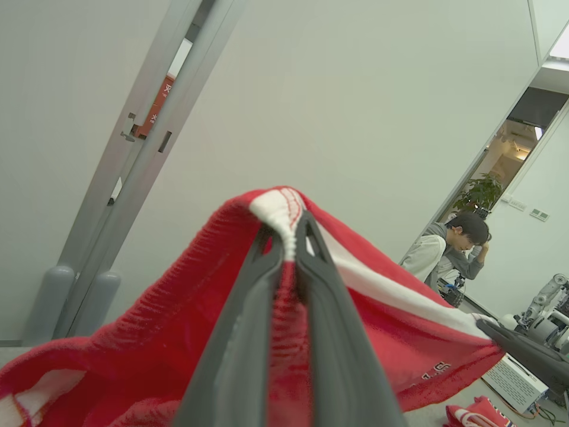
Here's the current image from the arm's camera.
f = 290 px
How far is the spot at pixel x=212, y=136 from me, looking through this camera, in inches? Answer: About 18.4 in.
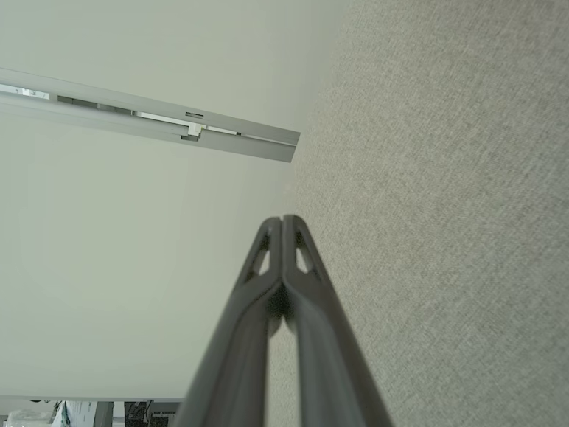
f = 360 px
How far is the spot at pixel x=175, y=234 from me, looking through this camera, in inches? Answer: About 35.2 in.
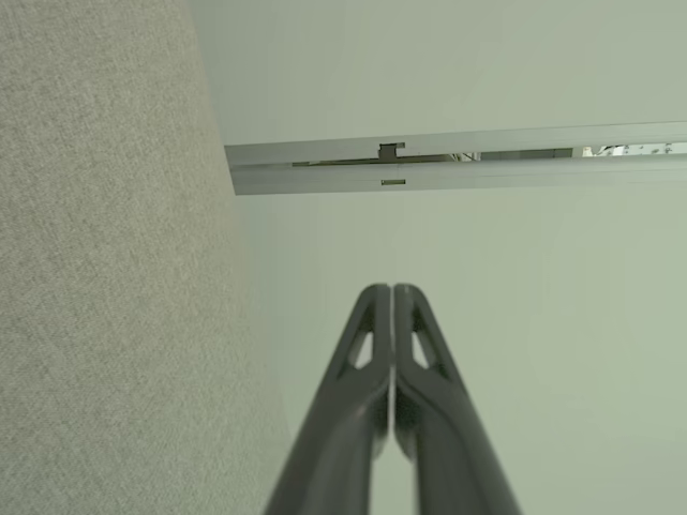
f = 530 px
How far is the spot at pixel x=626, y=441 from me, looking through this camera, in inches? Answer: About 39.2 in.
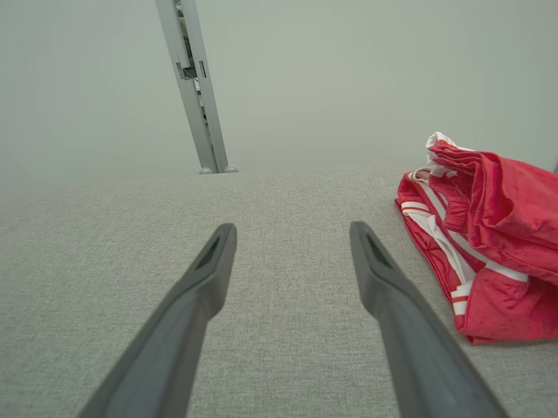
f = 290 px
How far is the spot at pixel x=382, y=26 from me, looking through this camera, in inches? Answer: About 23.8 in.
